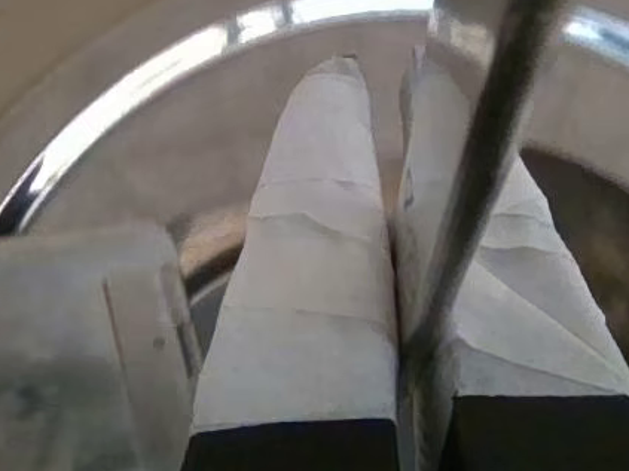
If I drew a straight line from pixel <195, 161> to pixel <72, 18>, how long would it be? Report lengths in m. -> 0.052
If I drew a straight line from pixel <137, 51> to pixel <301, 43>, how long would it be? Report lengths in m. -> 0.041
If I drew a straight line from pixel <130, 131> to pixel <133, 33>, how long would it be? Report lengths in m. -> 0.026
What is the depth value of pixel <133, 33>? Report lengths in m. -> 0.241
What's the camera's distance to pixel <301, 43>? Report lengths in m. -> 0.242
